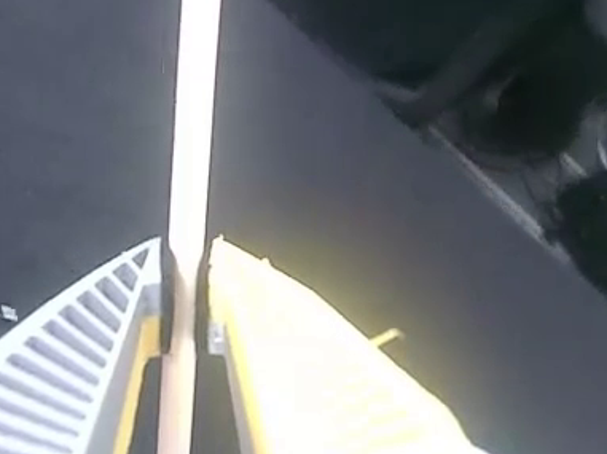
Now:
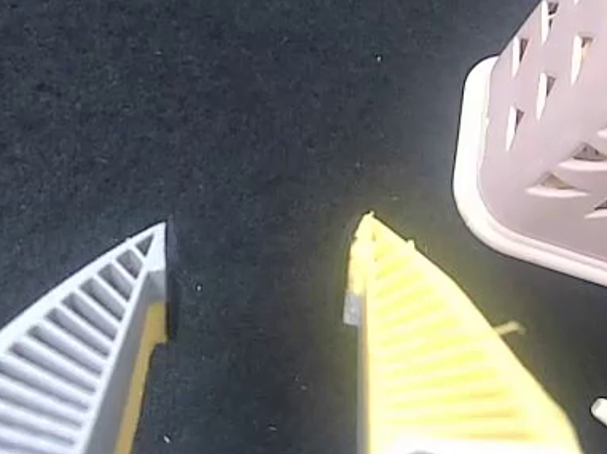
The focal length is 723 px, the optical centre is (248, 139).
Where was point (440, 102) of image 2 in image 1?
out of view
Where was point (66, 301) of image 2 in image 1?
on the gripper
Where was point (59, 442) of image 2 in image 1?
on the gripper
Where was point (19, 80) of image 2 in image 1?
out of view
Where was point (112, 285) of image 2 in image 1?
on the gripper
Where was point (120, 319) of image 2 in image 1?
on the gripper
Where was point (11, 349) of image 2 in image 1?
on the gripper
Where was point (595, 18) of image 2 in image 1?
out of view
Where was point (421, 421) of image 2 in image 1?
on the gripper
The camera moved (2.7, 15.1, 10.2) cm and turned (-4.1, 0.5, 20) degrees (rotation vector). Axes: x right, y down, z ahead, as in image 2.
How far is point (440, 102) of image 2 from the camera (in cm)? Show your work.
In image 1: out of view, so can't triangulate
Estimated depth: about 22.8 cm
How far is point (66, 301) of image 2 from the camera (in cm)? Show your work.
In image 1: it moves with the camera, so can't triangulate
Estimated depth: about 11.2 cm
